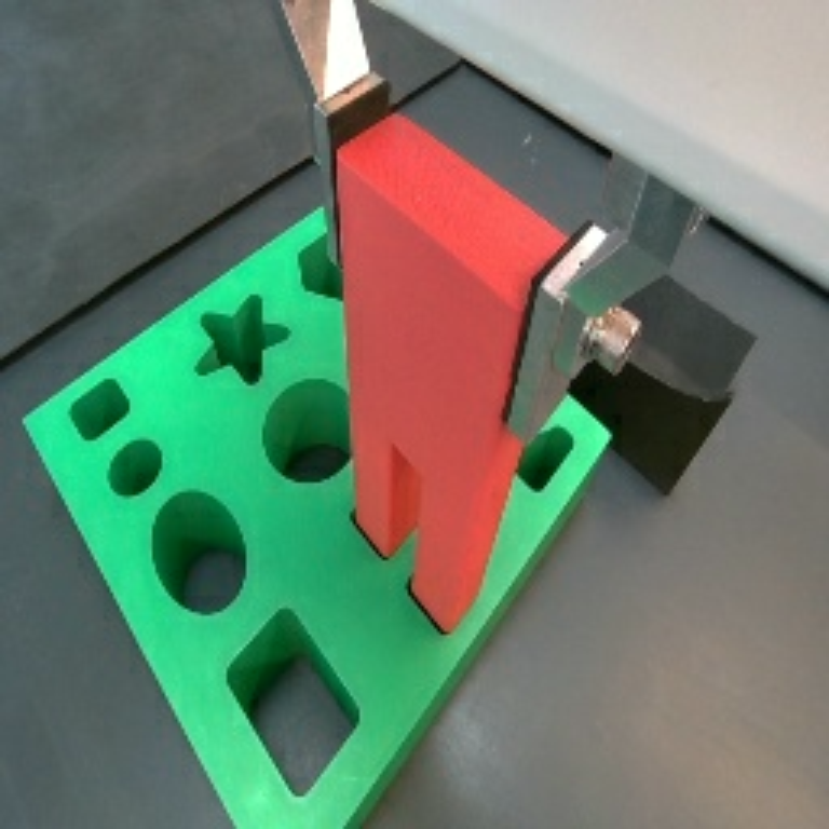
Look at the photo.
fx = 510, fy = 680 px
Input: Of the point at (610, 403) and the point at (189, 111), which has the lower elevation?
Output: The point at (610, 403).
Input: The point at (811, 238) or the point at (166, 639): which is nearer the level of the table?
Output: The point at (166, 639).
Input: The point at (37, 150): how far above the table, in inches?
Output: 3 inches.
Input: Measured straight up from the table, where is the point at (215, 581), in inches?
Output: 0 inches.
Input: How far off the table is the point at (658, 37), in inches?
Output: 10 inches.
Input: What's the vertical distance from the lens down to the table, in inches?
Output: 11 inches.
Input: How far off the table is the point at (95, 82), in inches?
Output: 3 inches.
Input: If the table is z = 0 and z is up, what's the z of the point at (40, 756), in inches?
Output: 0 inches.
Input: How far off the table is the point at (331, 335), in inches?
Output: 2 inches.
